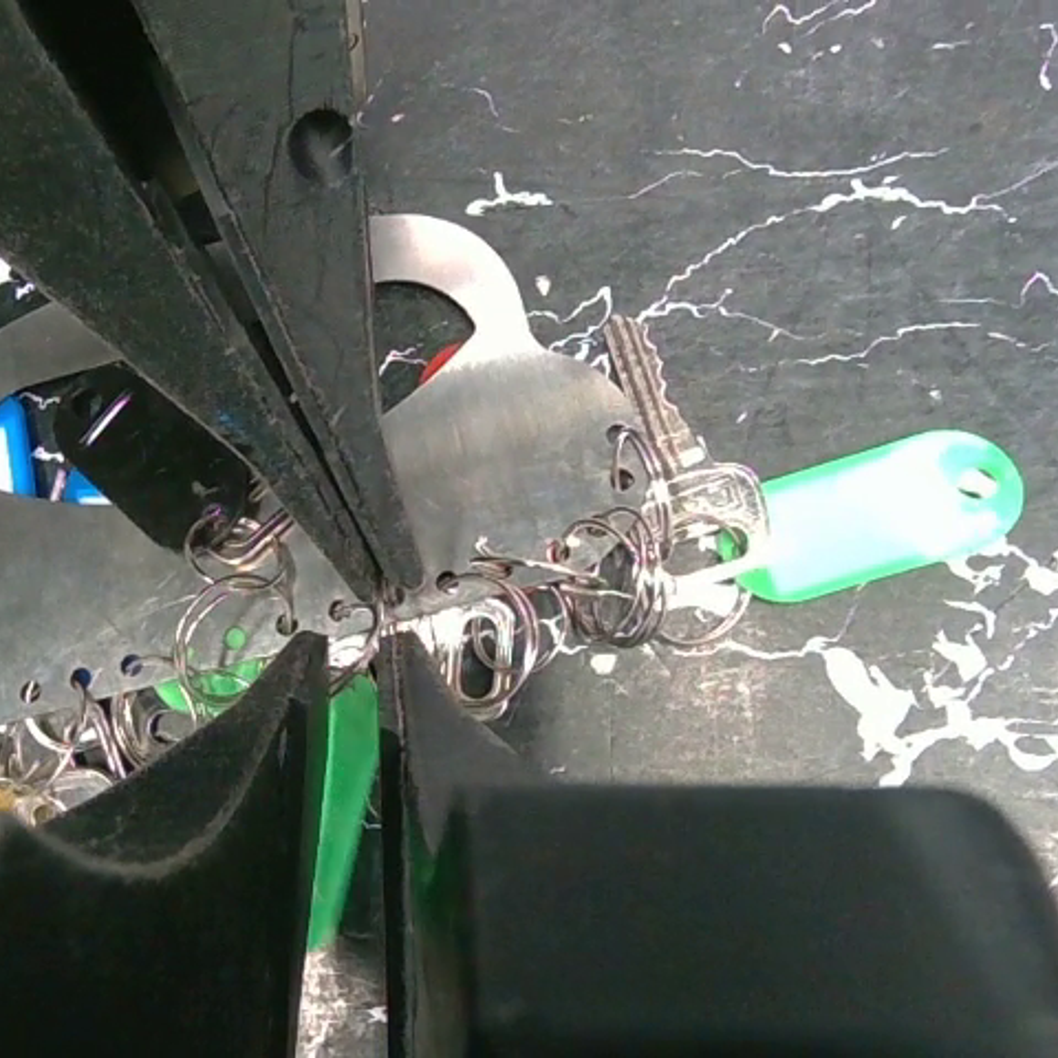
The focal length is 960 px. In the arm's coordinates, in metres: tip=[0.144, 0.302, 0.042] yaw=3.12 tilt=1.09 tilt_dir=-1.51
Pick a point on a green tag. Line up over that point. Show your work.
Green tag: pixel (907, 505)
Spot straight below the gripper: (372, 662)
Error right in the image ~ 0.093 m
Error up in the image ~ 0.026 m
Image right, in the arm's axes = (cos(yaw), sin(yaw)) = (cos(3.12), sin(3.12)) = (-1.000, 0.022)
Image up, in the arm's axes = (-sin(yaw), cos(yaw)) = (-0.022, -1.000)
Move = error right * image right + error up * image up = 0.093 * (-1.000, 0.022) + 0.026 * (-0.022, -1.000) = (-0.094, -0.024) m
Target = tip + move = (0.144, 0.302) + (-0.094, -0.024) = (0.050, 0.278) m
Distance to move = sqrt((-0.094)**2 + (-0.024)**2) = 0.097 m
Lined up before moving (within 0.02 m)? 0.097 >= 0.02, so no
